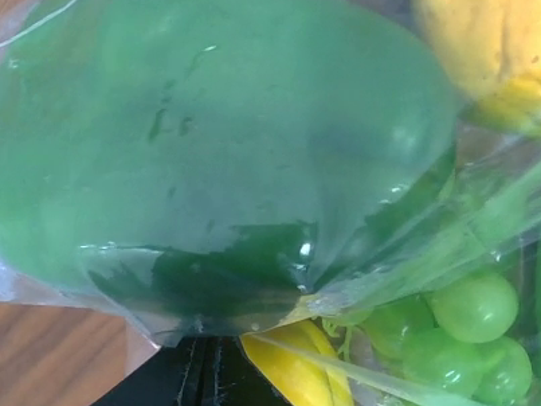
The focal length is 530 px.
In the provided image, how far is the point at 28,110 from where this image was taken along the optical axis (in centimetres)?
9.6

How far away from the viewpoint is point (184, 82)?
92mm

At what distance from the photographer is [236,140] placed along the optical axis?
0.295 ft

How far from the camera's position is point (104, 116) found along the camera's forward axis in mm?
91

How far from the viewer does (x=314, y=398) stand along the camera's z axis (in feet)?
0.41

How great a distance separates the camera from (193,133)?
90 millimetres

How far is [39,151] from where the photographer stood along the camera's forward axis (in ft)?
0.30

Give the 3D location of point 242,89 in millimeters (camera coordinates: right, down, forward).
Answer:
(-5, -20, 92)

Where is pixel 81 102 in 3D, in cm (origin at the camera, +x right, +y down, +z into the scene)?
(-3.4, -1.8, 9.3)

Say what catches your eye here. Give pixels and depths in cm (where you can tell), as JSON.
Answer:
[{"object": "green pepper", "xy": [204, 149], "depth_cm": 8.9}, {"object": "yellow fruit", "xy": [526, 2]}]

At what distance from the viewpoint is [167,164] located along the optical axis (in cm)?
8.9
